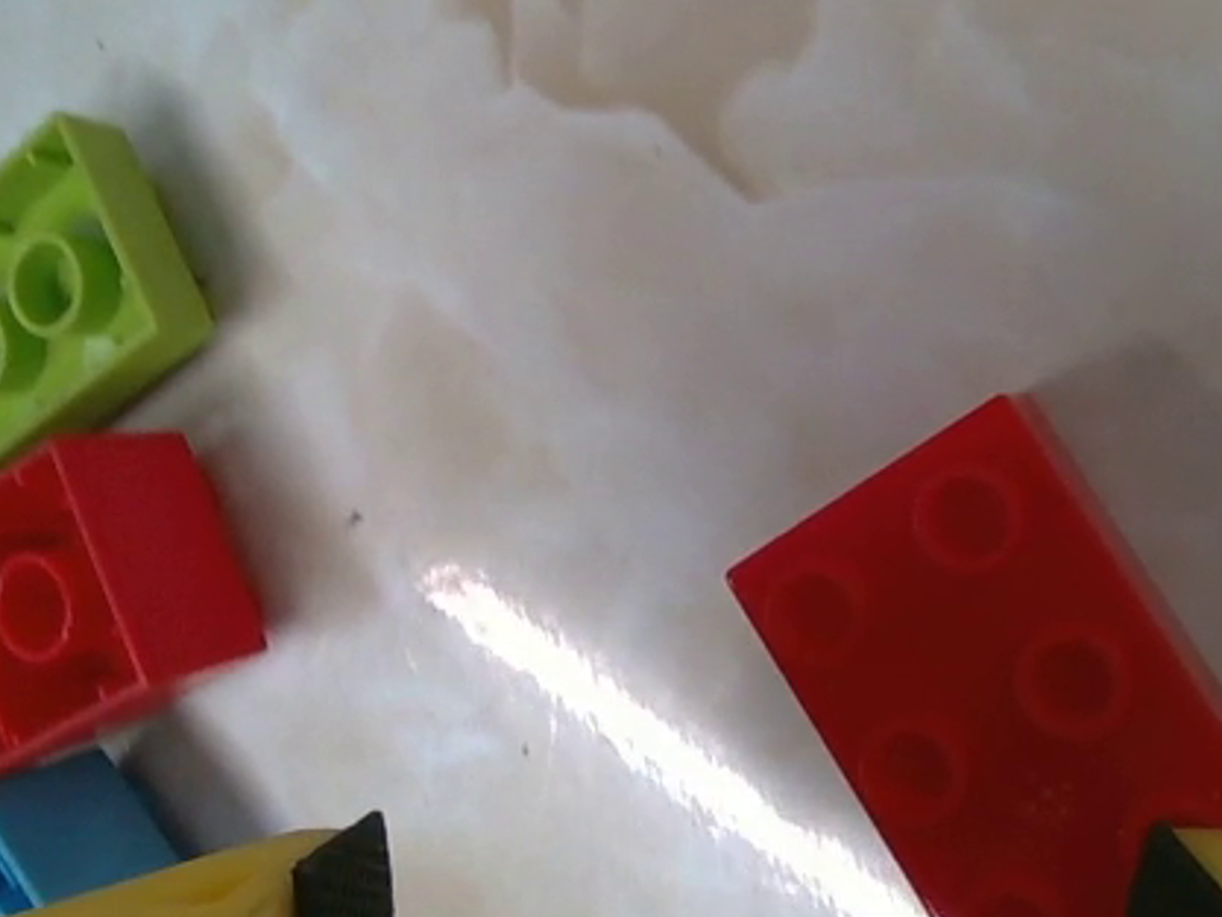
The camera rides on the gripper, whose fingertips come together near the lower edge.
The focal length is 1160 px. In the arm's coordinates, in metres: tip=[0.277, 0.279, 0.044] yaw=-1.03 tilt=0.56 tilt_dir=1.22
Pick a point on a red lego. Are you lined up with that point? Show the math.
Red lego: at (1000, 719)
Going straight down, the gripper lands at: (871, 768)
Offset right in the image ≈ 0.017 m
Offset up in the image ≈ 0.012 m
Image right, in the arm's axes = (cos(yaw), sin(yaw)) = (cos(-1.03), sin(-1.03)) = (0.515, -0.857)
Image up, in the arm's axes = (-sin(yaw), cos(yaw)) = (0.857, 0.515)
Move = offset right × image right + offset up × image up = 0.017 × (0.515, -0.857) + 0.012 × (0.857, 0.515) = (0.019, -0.008) m
Target = tip + move = (0.277, 0.279) + (0.019, -0.008) = (0.296, 0.271) m
Distance to move = √(0.019² + (-0.008)²) = 0.021 m
Lined up (within 0.02 m)? 0.021 ≥ 0.02, so no
